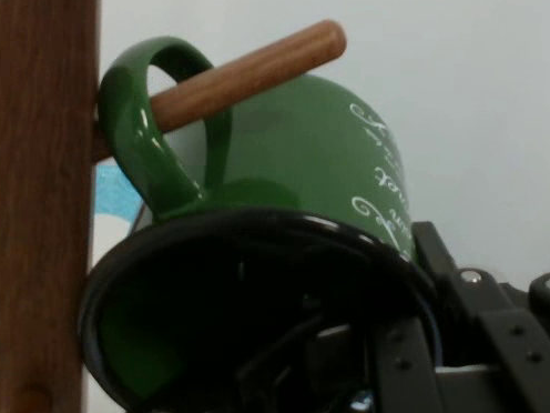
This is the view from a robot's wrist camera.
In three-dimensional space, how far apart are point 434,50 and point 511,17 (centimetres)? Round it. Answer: The distance is about 8 centimetres.
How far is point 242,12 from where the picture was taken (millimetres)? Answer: Its depth is about 692 millimetres.
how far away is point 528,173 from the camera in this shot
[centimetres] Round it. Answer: Roughly 73 centimetres.
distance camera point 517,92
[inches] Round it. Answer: 27 inches or so.
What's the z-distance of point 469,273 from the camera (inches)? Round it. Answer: It's 6 inches away.
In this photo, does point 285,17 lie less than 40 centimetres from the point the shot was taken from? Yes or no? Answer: no
